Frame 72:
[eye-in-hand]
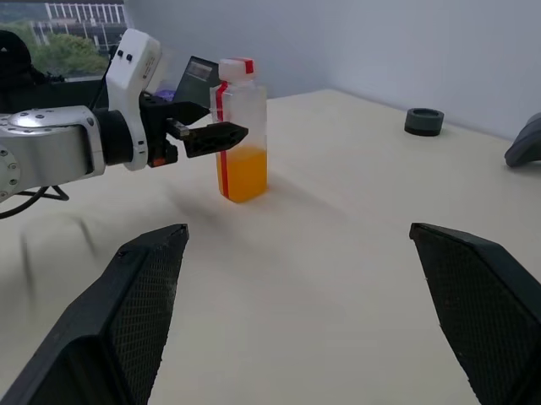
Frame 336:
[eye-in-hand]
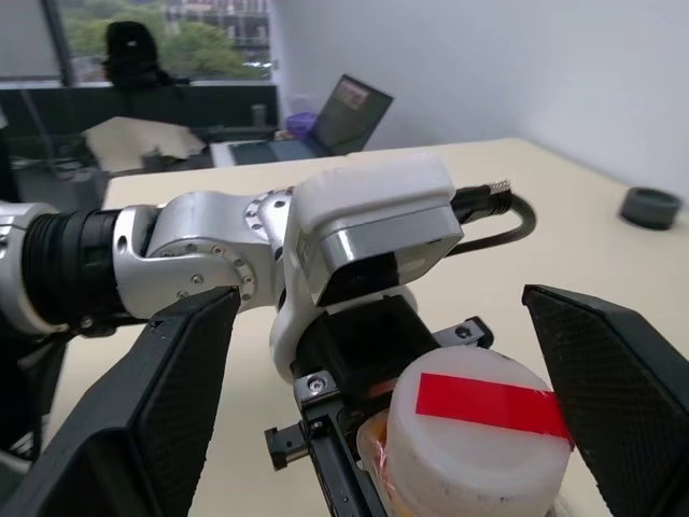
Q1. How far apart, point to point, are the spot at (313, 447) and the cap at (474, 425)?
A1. 5.5 centimeters

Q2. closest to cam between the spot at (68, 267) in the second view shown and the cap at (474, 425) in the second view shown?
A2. The cap at (474, 425) in the second view shown

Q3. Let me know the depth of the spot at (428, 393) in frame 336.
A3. 9.7 centimeters

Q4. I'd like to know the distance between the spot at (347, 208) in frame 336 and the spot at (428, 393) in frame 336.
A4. 4.7 centimeters

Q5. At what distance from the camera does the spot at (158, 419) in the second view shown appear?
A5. 6.1 centimeters

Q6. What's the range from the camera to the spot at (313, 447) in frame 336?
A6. 12.6 centimeters

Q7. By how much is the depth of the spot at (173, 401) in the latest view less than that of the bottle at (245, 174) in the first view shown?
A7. 32.0 centimeters

